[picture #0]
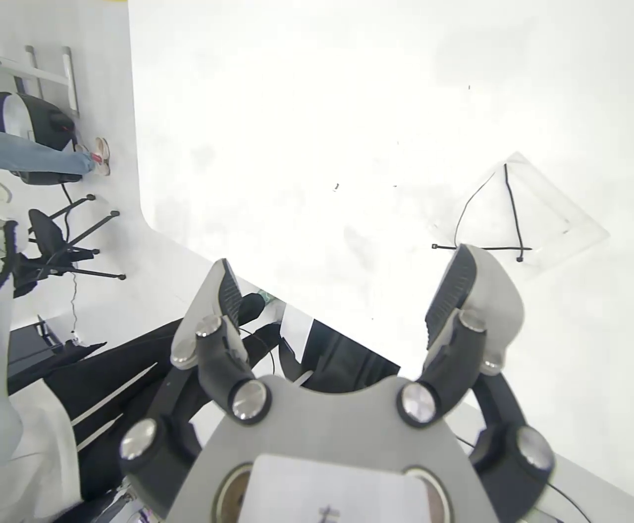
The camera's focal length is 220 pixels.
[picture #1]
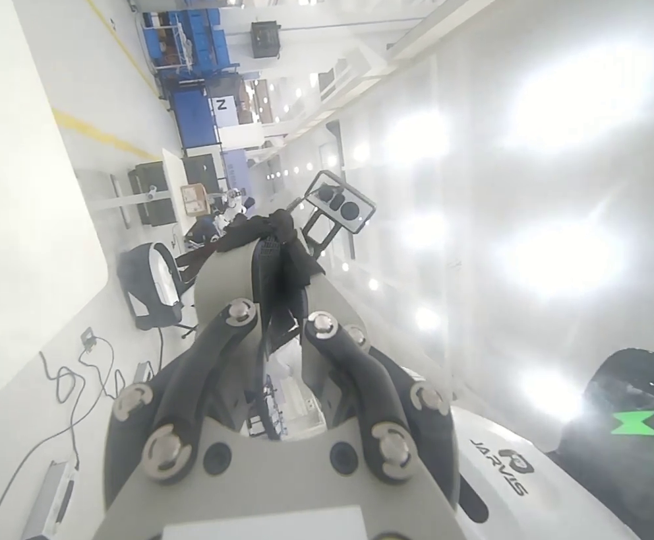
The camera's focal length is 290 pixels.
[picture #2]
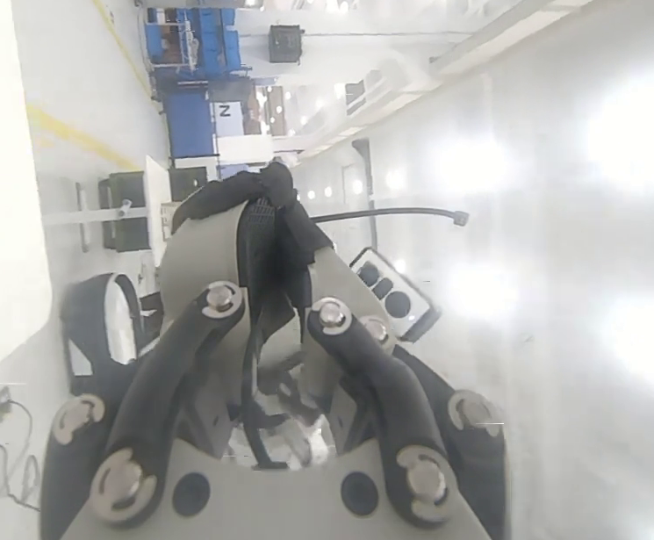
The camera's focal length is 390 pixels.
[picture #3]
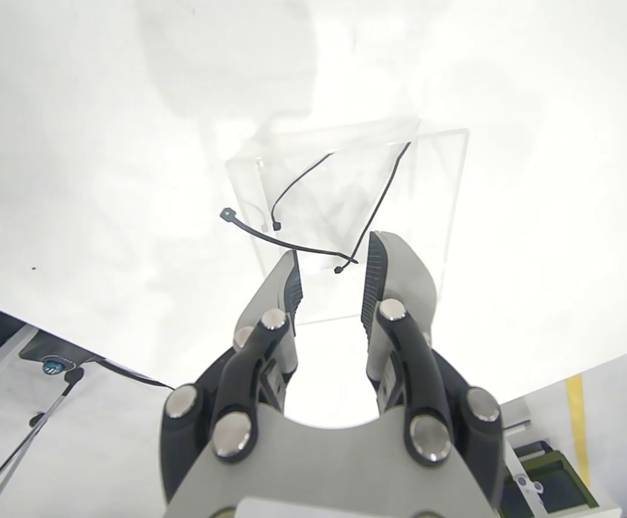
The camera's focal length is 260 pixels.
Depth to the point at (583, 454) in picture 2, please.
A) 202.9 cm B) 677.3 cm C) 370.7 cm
C
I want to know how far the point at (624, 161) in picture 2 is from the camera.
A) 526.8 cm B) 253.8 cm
B
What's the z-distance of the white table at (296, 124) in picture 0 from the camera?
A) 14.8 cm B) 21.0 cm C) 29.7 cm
C
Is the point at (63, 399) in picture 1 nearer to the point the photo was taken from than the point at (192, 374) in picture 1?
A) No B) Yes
A
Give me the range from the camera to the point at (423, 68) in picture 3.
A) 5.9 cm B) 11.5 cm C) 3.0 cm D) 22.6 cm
B
